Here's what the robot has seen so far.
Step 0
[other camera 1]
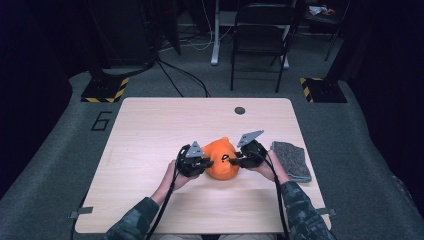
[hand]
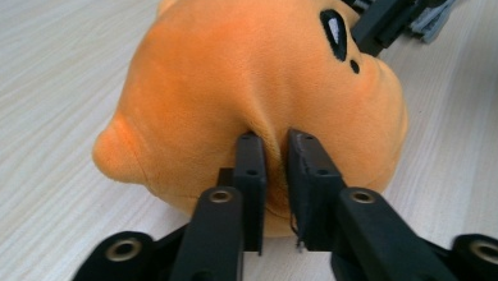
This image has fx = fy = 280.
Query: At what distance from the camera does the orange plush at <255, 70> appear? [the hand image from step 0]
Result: Approx. 10.2 centimetres.
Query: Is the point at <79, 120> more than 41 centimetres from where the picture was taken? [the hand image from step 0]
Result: No.
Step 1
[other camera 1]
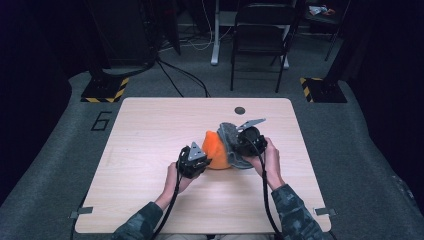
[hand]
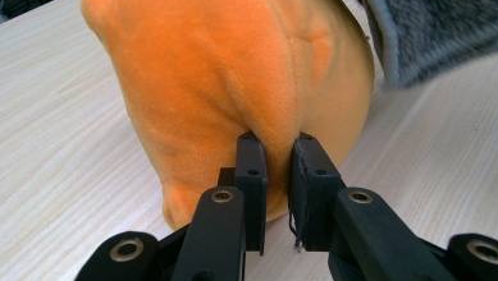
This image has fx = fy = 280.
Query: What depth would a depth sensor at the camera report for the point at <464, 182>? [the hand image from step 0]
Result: Approx. 17.7 centimetres.
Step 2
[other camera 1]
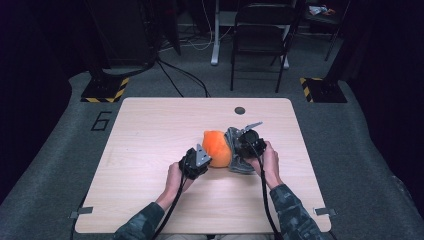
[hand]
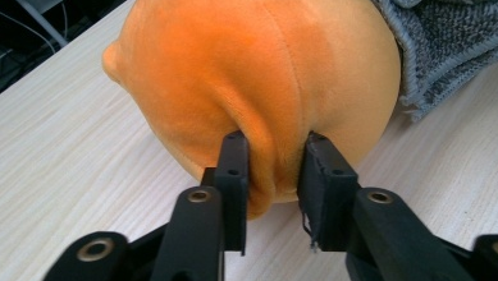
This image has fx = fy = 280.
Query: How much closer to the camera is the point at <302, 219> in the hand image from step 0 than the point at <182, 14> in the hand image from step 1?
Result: 2.1 centimetres.
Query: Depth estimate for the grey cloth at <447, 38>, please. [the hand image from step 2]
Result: Approx. 13.6 centimetres.
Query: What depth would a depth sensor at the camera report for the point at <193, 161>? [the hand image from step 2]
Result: Approx. 11.2 centimetres.
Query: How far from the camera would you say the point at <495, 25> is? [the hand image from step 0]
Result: Approx. 27.4 centimetres.
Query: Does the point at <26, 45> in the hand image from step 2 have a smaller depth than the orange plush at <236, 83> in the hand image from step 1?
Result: No.
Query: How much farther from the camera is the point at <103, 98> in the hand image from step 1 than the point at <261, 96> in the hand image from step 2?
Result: 14.4 centimetres.
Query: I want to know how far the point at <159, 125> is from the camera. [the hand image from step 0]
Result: Approx. 11.3 centimetres.
